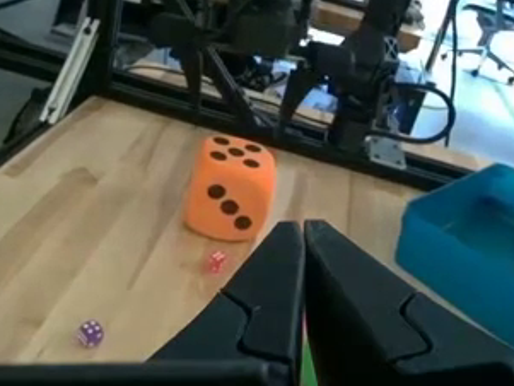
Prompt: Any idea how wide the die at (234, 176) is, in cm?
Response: Probably around 8 cm.

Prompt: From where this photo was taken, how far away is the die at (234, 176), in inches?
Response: Maybe 21 in.

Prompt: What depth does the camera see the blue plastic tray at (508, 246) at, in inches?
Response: It's about 27 in away.

